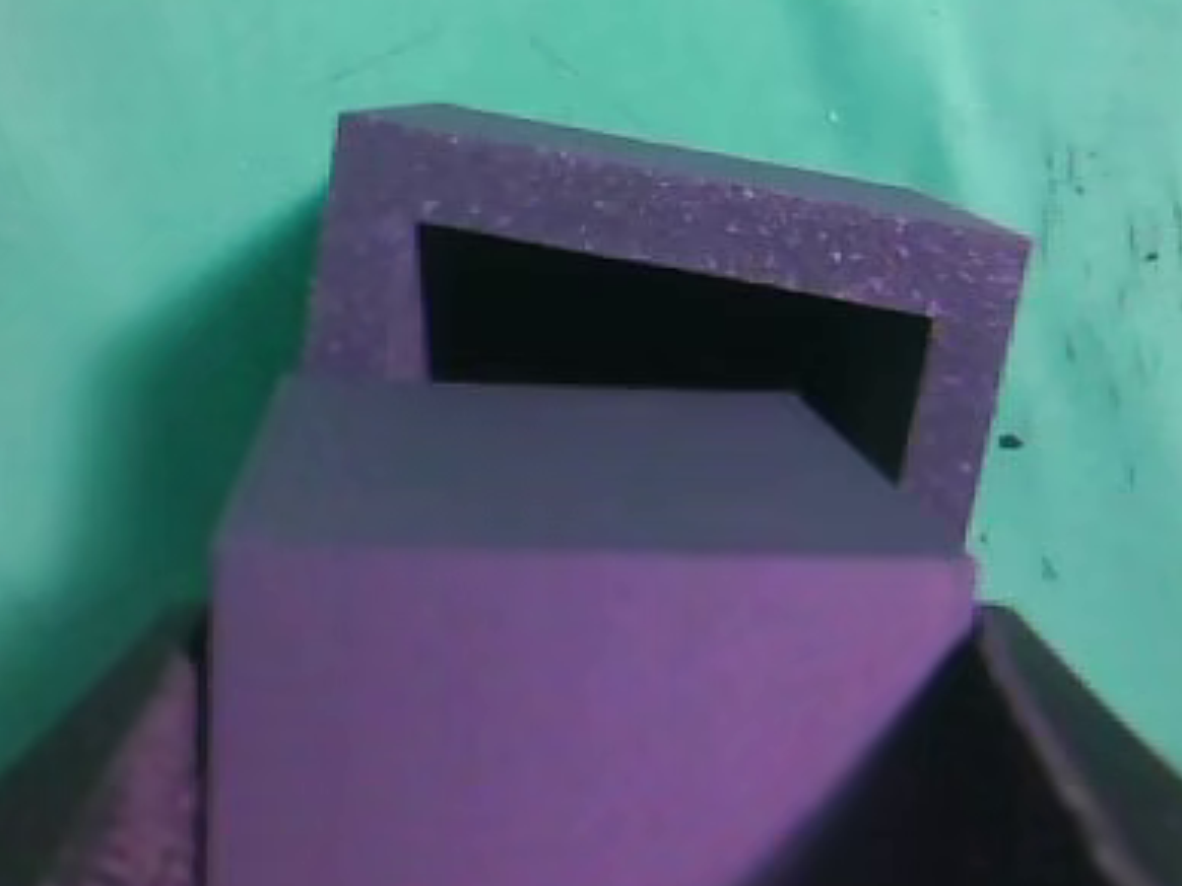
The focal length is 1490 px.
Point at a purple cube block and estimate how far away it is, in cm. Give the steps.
Pixel: (894, 284)
Endpoints: (331, 205), (996, 383)
Size in the image = √((996 − 331)² + (383 − 205)²) = 688 px
Physical size ≈ 7.9 cm
Depth = focal length × physical size / size in the image = 1490 × 7.9 / 688 = 17.1 cm
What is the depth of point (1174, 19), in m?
0.242
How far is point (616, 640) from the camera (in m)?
0.107
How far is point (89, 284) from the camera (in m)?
0.257
